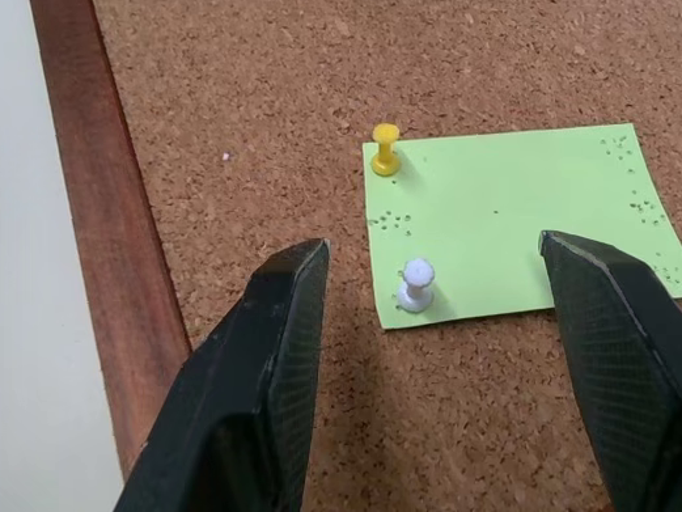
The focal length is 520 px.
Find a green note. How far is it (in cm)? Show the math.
Pixel: (517, 215)
Edge pixels: (367, 229), (659, 197)
Span in the image = √((659 − 367)² + (229 − 197)²) = 294 px
Actual span ≈ 7.6 cm
Distance from the camera = focal length × actual span ÷ span in the image = 520 × 7.6 ÷ 294 = 13.4 cm
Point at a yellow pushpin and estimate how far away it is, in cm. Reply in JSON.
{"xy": [385, 148], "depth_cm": 13.1}
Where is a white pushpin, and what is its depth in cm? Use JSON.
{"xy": [418, 283], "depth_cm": 10.6}
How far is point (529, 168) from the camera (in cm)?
13.8
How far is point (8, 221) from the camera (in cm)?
12.8
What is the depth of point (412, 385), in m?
0.110
